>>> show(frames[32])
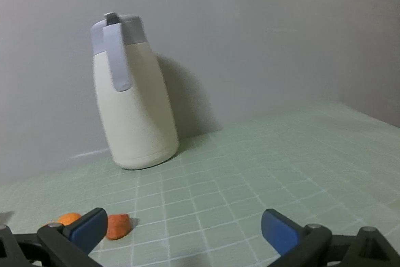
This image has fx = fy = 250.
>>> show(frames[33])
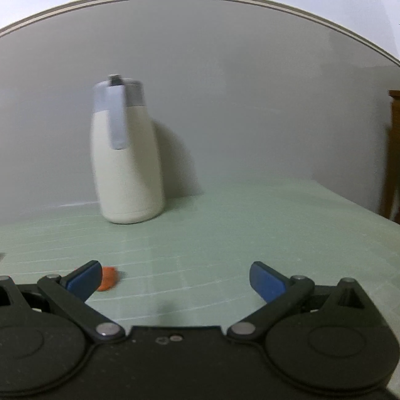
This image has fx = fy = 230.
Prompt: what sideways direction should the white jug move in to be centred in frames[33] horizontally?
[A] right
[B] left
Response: A

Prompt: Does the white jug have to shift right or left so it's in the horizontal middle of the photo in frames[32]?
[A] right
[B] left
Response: A

